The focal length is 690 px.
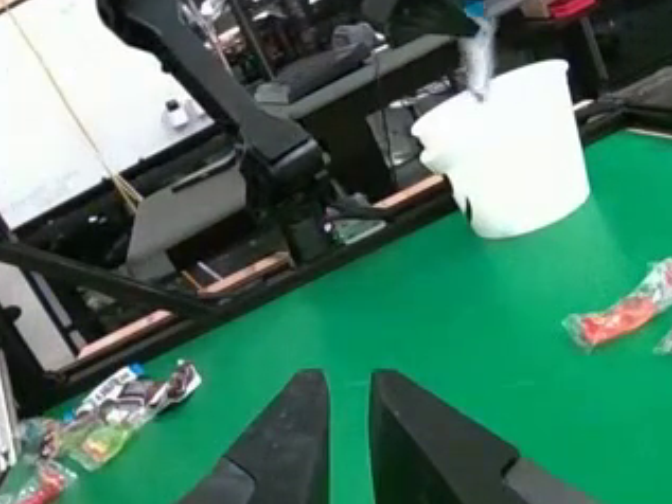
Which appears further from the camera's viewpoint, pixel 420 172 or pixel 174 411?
pixel 420 172

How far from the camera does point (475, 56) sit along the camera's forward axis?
2.043 ft

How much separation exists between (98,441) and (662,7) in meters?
2.58

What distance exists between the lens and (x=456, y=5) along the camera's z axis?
57.4cm

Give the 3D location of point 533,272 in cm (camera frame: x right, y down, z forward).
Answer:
(15.5, 1.6, 55.9)

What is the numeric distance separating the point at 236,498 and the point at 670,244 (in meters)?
0.51

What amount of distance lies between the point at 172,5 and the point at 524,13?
207.8 cm

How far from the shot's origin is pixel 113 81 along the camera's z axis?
10.919 ft

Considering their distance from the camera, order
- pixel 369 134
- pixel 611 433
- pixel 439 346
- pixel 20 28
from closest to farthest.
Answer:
1. pixel 611 433
2. pixel 439 346
3. pixel 369 134
4. pixel 20 28

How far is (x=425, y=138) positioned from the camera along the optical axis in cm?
66.7

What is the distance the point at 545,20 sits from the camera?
244.7cm

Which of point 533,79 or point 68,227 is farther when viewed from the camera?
point 68,227

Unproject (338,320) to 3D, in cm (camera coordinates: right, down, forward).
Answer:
(0.1, 6.4, 63.9)

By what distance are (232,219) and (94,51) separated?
2.60 meters

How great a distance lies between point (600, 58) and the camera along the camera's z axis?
251.6 cm

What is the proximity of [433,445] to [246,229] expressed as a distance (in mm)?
992

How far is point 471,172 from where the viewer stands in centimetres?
63.8

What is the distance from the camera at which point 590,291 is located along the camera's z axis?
49.5 centimetres

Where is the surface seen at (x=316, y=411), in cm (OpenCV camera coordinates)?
(-0.3, 2.0, 8.7)

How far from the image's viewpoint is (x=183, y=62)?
739mm

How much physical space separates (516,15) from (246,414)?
2391mm

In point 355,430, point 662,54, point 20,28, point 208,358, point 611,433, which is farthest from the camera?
point 20,28

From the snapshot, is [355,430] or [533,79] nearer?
[355,430]
